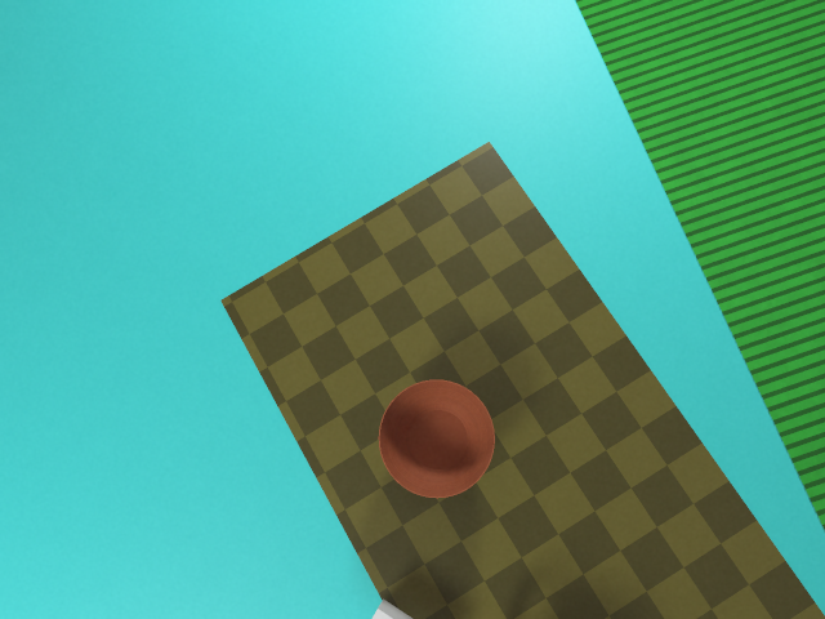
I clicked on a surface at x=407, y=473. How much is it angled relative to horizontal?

63 degrees

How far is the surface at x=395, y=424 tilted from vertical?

28 degrees

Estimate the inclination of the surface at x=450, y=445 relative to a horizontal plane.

0 degrees

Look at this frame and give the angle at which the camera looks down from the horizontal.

76 degrees

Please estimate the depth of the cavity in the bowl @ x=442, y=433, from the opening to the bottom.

1.8 inches

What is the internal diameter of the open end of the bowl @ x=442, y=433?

3.9 inches

